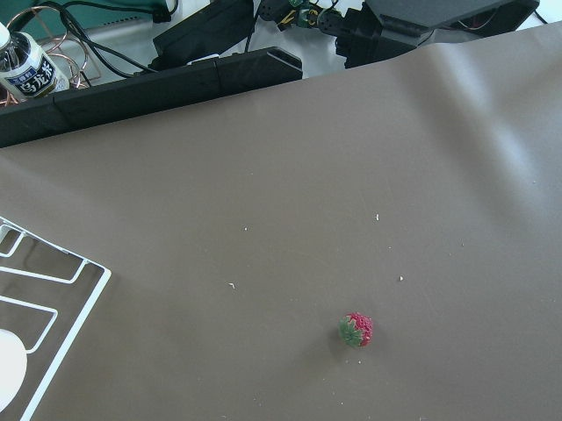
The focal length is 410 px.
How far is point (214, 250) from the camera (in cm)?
44.1
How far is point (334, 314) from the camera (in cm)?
41.7
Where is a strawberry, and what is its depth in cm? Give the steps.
Location: (356, 326)
Endpoints: (355, 312), (355, 346)
Size in the image = 346 - 312 = 34 px
Physical size: about 3.1 cm
Depth = focal length * physical size / size in the image = 410 * 3.1 / 34 = 37.4 cm
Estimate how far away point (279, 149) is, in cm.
48.5
